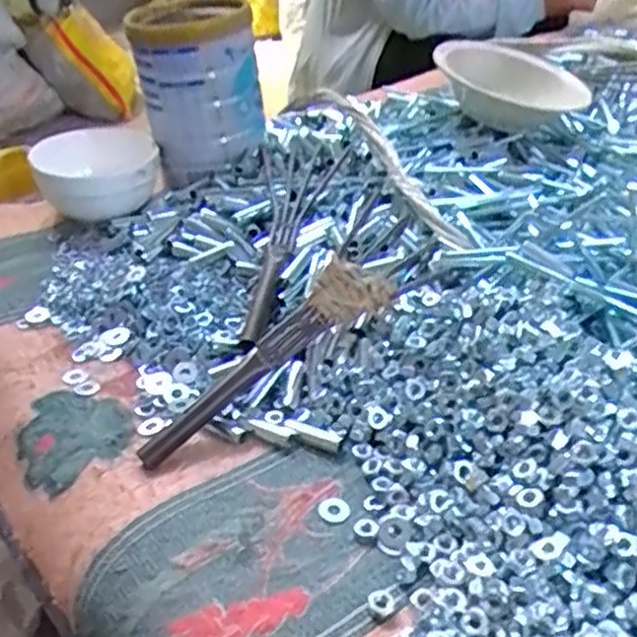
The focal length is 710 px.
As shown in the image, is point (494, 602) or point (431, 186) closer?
point (494, 602)

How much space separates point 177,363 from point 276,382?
82 mm

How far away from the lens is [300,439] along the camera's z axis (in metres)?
0.485

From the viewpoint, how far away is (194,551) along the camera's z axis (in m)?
0.402

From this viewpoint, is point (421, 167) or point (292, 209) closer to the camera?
point (292, 209)

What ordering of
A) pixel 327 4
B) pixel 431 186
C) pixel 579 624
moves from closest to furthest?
pixel 579 624, pixel 431 186, pixel 327 4

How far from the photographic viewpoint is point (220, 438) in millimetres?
486

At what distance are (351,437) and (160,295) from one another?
0.713 ft

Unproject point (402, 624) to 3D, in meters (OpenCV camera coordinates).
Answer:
(0.044, 0.159, 0.371)

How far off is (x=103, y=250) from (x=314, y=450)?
0.330 metres

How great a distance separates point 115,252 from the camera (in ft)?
2.201

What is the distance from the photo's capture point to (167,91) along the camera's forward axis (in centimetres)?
71.4

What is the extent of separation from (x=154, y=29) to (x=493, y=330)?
1.597ft

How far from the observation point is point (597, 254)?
527 millimetres

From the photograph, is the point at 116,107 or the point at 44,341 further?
the point at 116,107

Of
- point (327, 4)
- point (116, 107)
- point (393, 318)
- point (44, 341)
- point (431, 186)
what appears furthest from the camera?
point (116, 107)

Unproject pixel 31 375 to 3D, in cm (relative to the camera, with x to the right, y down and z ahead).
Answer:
(-22.3, 4.4, 55.0)

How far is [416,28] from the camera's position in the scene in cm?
134.4

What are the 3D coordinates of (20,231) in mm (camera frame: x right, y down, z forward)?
(-306, -90, 729)

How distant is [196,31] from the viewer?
70.7 centimetres

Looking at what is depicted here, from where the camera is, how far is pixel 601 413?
416 millimetres

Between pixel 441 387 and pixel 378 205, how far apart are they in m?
0.272

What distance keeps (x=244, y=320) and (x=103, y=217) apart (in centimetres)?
25.3
